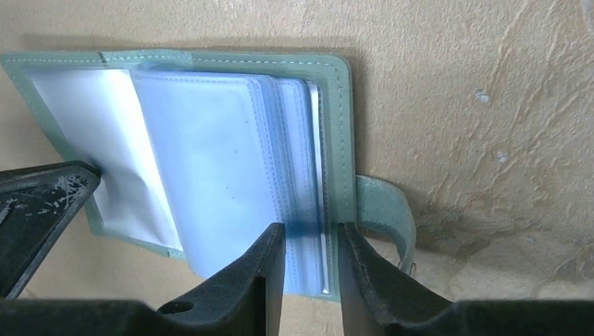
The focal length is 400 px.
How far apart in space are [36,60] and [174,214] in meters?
0.092

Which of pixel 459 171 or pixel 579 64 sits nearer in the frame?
pixel 579 64

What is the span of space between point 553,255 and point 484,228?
22 mm

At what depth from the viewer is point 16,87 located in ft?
0.689

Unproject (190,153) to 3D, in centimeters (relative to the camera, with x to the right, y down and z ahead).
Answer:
(-4.1, -0.6, 15.9)

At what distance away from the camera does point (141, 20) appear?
154 mm

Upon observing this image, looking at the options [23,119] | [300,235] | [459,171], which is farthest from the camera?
[23,119]

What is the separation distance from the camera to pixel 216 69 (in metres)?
0.146

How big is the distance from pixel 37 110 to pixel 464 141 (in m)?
0.197

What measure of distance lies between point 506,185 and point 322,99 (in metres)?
0.063

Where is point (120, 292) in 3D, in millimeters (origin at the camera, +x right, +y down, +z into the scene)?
(-115, 81, 262)

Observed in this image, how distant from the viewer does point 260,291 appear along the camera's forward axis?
8.6 cm

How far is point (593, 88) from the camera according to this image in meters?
0.098

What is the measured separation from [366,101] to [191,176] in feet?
0.256

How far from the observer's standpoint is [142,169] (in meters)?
0.185

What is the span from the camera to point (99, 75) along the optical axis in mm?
170

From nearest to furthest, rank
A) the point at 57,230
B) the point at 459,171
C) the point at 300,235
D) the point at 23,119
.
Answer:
the point at 459,171, the point at 300,235, the point at 57,230, the point at 23,119

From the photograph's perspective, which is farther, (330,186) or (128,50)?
(128,50)

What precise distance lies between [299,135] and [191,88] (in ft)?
0.139

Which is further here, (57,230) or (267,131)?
(57,230)

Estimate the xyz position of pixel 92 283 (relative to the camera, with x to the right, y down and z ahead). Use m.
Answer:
(-0.140, 0.079, 0.275)

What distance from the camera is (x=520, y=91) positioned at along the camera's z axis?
0.347 ft

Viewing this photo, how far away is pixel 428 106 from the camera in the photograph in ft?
0.390
